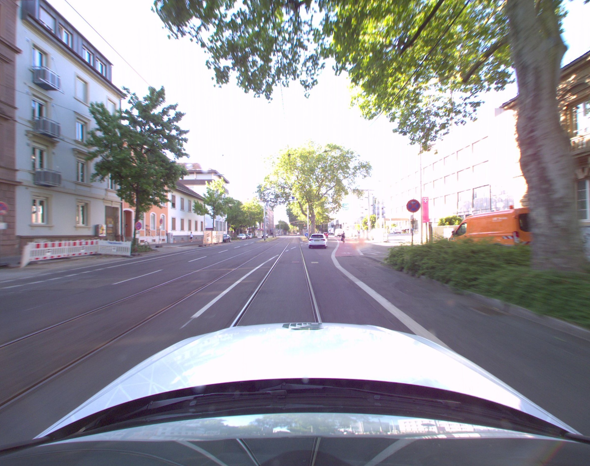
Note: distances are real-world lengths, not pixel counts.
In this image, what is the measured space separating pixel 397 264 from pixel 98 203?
2491 centimetres

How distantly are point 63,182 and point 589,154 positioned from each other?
107 feet

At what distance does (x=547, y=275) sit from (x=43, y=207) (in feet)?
84.4

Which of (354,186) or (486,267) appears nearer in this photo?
(486,267)

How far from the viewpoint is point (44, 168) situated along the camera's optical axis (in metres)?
17.3

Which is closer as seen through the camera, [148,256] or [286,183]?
[148,256]

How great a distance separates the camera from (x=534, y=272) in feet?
15.1

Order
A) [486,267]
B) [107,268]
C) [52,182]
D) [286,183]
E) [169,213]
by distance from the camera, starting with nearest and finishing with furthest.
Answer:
[486,267] → [107,268] → [52,182] → [169,213] → [286,183]

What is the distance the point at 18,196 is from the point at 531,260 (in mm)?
24728

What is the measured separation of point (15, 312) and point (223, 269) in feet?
20.1

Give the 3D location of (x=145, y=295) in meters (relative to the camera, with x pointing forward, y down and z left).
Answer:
(6.23, 1.55, 3.77)

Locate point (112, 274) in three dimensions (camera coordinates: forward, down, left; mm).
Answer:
(10013, 1653, 7411)

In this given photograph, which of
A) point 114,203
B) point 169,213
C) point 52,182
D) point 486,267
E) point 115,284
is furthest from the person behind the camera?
point 169,213

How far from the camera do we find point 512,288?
4673 mm

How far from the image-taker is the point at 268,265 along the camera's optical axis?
11435 millimetres

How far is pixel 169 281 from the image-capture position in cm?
796

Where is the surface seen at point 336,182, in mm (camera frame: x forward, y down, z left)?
(47414, -9921, -8105)

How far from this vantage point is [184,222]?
128ft

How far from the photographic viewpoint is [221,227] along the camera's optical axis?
2393 inches

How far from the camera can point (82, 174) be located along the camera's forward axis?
2057 centimetres

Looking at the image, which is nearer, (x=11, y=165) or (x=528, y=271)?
(x=528, y=271)

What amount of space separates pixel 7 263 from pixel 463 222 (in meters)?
23.6

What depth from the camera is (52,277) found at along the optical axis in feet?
32.4
